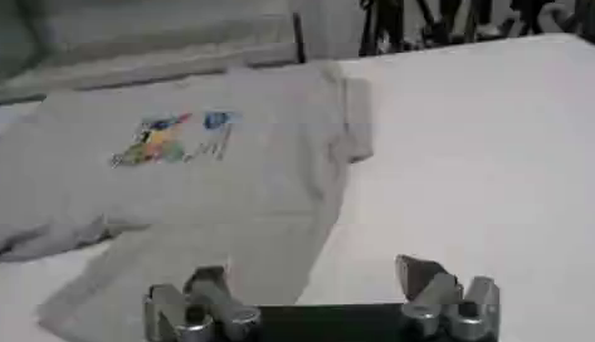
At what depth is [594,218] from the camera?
306 mm

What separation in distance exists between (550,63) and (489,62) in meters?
0.08

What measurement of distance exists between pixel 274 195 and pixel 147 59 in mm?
974

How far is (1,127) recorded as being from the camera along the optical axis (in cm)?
70.2

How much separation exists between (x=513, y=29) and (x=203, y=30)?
96.9 cm

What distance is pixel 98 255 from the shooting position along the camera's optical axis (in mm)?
361

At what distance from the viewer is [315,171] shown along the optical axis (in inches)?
16.18

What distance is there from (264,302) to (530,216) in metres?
0.21

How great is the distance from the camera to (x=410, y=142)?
17.54 inches

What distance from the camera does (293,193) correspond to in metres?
0.39

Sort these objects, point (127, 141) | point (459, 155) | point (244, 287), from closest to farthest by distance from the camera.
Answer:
point (244, 287), point (459, 155), point (127, 141)

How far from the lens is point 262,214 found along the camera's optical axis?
1.224 ft

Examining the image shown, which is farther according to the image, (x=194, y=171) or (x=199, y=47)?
(x=199, y=47)

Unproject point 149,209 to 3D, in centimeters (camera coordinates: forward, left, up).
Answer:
(41.3, 14.6, -3.8)

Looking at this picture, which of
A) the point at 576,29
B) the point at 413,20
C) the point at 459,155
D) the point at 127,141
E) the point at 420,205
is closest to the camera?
the point at 420,205

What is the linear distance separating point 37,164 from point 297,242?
0.40 meters

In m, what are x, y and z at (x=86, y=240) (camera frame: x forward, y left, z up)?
(0.384, 0.194, -0.064)

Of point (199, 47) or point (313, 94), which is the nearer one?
point (313, 94)

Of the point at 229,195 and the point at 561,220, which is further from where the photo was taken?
the point at 229,195

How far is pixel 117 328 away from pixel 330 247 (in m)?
0.16

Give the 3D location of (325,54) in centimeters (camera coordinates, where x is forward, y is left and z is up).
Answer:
(152.0, -10.1, 42.0)

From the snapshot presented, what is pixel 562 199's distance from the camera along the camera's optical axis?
1.081 ft

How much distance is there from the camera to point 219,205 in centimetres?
39.7
